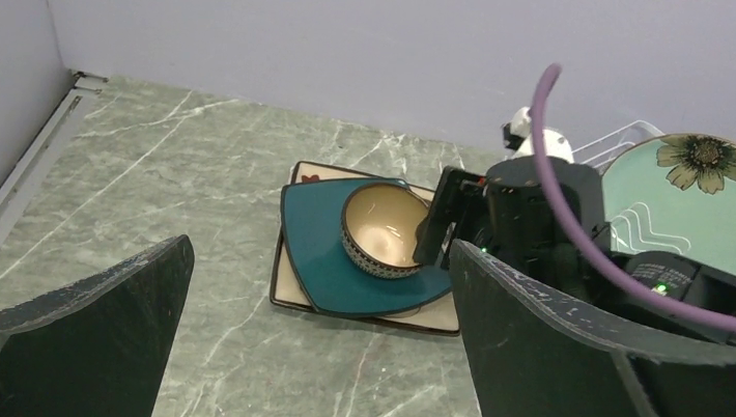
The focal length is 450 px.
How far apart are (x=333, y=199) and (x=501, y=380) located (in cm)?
44.9

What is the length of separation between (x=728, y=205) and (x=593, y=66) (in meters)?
0.241

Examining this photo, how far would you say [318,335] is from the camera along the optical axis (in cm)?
46.8

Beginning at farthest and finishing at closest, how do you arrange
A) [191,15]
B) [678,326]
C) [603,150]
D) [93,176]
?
[603,150] > [191,15] > [93,176] > [678,326]

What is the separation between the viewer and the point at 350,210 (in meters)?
0.485

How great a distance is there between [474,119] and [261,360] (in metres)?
0.477

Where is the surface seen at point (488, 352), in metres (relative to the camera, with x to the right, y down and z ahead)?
(0.030, 0.036, 0.114)

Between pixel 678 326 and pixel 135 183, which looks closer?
pixel 678 326

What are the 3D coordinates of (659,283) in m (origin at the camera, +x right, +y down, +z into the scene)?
(0.178, 0.046, 0.286)

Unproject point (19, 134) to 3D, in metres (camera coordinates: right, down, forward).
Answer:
(-0.445, -0.094, 0.534)

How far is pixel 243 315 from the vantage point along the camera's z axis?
1.498ft

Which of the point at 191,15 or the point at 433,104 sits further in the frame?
the point at 433,104

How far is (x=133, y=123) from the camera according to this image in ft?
1.884

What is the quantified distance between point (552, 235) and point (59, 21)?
2.161 feet

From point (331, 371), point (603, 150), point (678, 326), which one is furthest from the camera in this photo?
point (603, 150)

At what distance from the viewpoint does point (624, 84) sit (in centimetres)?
66.2

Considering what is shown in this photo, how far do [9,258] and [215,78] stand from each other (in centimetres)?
35.2

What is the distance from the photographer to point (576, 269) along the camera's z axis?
29.3 cm

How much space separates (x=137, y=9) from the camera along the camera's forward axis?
1.835 ft

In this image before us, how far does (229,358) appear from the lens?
42.6cm

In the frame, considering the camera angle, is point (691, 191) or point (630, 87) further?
point (630, 87)

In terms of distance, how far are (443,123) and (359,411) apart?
0.446 metres

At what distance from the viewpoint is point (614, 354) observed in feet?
0.212
